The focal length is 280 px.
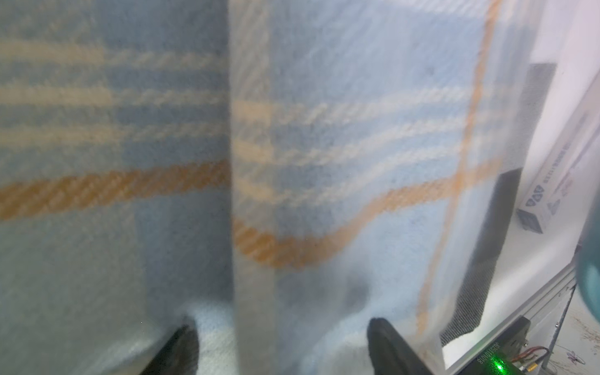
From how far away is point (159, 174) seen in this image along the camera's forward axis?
7.2 centimetres

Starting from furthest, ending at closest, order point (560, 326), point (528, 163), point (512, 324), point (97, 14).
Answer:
point (560, 326) > point (512, 324) > point (528, 163) > point (97, 14)

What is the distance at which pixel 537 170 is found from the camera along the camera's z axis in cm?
27.5

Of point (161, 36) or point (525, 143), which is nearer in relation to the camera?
point (161, 36)

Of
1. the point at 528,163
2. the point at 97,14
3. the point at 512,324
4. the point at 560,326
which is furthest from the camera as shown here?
the point at 560,326

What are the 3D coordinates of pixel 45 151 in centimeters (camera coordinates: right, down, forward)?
(-5.5, -0.7, 5.7)

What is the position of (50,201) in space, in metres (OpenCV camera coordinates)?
(-0.059, 0.003, 0.062)

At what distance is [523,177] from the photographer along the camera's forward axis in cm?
26.1

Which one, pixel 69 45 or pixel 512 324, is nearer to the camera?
pixel 69 45

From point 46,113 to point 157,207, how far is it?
0.03m

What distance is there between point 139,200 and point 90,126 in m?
0.02

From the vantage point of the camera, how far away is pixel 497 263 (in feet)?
0.97

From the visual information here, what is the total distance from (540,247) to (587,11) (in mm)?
252

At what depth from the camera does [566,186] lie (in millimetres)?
289

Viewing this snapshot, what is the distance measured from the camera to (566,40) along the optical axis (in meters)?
0.22

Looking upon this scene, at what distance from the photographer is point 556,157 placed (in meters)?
0.28

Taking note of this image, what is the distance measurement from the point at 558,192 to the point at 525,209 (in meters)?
0.04

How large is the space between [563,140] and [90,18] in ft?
1.22

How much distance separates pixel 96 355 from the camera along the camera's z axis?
78 millimetres

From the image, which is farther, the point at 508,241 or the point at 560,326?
the point at 560,326

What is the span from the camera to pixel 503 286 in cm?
33.1

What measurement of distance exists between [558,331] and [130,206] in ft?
2.73

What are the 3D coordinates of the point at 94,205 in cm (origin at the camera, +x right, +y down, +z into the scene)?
(-5.1, 0.4, 6.7)
